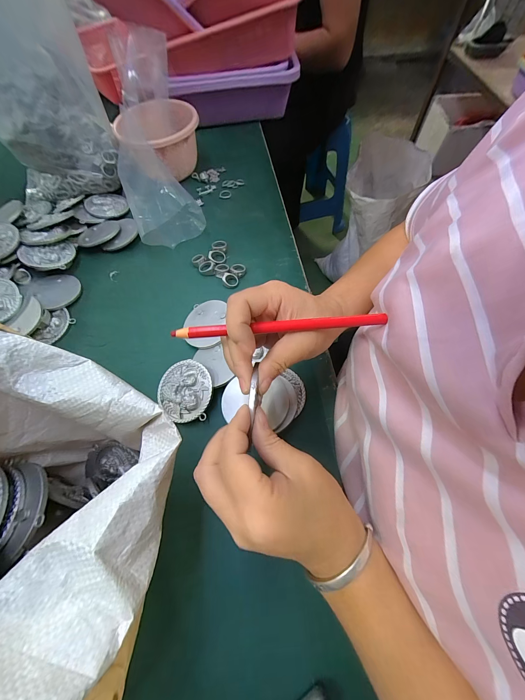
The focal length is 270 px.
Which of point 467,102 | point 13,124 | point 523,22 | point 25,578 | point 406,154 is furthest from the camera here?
point 523,22

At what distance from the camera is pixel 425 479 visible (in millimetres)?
163

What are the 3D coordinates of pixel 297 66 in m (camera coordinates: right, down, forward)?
(0.068, -0.551, 0.521)

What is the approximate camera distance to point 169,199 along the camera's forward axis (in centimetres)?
39.3

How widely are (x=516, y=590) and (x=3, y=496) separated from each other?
1.019ft

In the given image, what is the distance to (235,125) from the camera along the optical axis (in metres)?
0.62

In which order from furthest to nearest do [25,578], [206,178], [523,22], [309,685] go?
[523,22] > [206,178] > [309,685] > [25,578]

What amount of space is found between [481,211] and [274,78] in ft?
1.96

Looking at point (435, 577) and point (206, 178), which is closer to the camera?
point (435, 577)

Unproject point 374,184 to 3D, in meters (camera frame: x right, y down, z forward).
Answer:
(0.422, -0.623, 1.009)

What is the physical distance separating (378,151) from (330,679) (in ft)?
4.05

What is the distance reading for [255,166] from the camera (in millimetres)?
542

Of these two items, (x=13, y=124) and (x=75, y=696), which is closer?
(x=75, y=696)

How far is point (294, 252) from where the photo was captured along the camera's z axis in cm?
44.0

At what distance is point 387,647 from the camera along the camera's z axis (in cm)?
15.1

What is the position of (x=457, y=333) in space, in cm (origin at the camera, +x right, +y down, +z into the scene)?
(11.6, -1.0, 16.0)

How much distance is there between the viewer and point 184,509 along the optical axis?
0.29m

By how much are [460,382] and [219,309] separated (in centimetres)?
29.3

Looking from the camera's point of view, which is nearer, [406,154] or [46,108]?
[46,108]

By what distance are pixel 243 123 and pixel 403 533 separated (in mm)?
788

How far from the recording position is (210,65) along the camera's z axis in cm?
54.4

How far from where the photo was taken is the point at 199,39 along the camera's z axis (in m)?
0.48

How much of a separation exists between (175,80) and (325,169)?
107.8 cm
